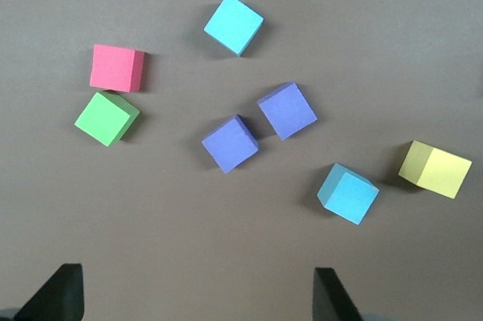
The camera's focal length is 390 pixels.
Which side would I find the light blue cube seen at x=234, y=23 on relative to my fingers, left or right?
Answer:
Easy: right.
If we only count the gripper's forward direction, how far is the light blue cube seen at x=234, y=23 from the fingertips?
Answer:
Estimated 15in.
